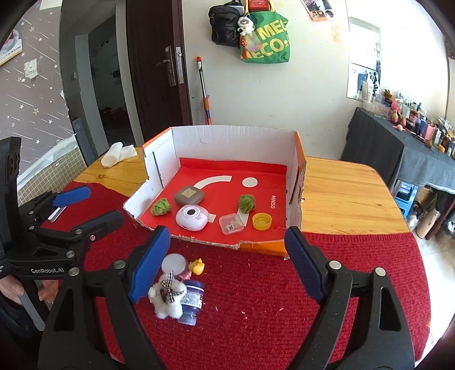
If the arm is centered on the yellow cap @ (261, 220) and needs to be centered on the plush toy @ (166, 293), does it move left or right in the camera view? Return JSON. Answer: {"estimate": "left"}
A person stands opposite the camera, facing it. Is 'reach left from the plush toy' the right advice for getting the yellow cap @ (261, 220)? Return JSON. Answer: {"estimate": "yes"}
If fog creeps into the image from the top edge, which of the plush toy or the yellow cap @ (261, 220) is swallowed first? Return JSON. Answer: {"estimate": "the yellow cap"}
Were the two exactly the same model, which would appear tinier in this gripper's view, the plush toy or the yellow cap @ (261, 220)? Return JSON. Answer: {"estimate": "the yellow cap"}
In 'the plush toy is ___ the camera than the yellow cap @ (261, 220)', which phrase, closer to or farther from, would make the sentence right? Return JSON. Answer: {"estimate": "closer to"}
